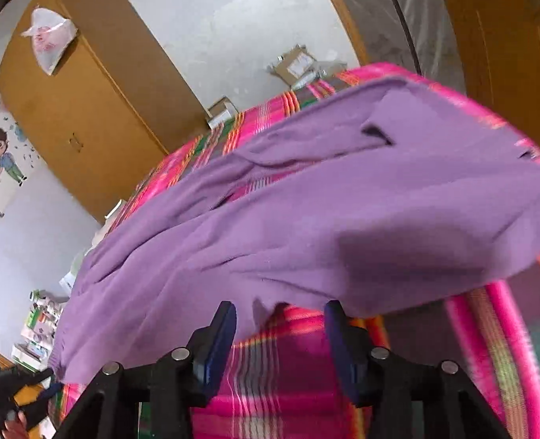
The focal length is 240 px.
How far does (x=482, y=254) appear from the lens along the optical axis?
0.090 meters

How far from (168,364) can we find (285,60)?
4.326 feet

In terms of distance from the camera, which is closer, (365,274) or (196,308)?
(365,274)

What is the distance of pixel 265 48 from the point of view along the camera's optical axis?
1.111m

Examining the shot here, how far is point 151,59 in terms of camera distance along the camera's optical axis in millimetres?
985

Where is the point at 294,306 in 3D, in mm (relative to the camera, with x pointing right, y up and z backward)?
(14, -51, -137)

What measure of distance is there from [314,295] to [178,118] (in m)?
1.250

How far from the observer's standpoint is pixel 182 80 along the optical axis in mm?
1228

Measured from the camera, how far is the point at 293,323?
13.1 cm

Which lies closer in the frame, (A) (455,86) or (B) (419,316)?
(B) (419,316)

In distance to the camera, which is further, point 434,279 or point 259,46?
point 259,46

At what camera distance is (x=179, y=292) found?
0.177 metres

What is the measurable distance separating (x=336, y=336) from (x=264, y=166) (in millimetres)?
210

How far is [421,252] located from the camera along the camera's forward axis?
105mm

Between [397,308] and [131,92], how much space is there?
1163 mm

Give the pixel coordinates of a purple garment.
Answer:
(323, 210)

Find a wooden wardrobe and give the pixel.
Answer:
(81, 96)

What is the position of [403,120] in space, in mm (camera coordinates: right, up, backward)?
(126, 99, -196)

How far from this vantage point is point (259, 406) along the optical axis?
4.15 inches
